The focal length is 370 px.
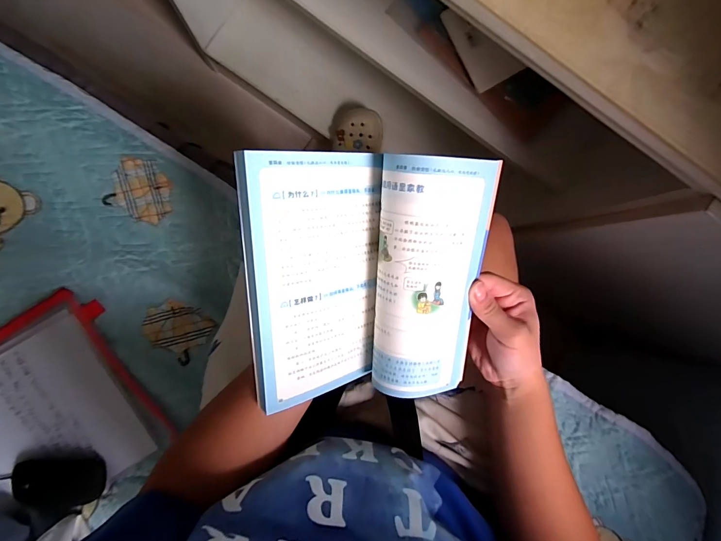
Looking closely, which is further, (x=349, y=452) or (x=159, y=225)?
(x=159, y=225)

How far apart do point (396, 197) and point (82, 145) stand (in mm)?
446

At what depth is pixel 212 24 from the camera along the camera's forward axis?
852 mm

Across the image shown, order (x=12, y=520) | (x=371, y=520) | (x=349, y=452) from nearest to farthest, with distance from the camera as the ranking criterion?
1. (x=371, y=520)
2. (x=349, y=452)
3. (x=12, y=520)

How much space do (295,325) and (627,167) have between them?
548 mm

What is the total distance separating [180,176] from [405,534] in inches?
18.68

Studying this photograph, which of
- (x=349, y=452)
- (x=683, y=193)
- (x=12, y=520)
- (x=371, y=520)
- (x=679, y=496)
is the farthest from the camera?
(x=679, y=496)

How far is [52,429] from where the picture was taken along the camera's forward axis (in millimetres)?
483

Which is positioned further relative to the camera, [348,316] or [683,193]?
[683,193]

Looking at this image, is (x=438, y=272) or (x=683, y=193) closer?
(x=438, y=272)

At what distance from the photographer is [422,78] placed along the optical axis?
0.642 meters

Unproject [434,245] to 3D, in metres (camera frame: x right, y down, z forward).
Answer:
(0.059, -0.020, 0.294)

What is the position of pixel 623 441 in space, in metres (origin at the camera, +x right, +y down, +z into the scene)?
(0.393, 0.255, 0.549)

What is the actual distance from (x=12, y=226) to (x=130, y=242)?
14.6 centimetres

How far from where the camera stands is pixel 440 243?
0.295m

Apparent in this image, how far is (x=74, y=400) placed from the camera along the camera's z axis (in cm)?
48.7

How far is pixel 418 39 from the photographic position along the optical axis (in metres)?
0.609

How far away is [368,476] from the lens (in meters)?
0.319

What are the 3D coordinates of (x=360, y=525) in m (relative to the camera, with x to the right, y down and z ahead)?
(0.000, 0.201, 0.291)

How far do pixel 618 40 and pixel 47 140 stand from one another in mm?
650

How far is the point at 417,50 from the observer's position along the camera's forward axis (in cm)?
62.0

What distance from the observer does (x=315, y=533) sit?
0.275 meters

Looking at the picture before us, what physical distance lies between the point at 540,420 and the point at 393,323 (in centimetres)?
17.4
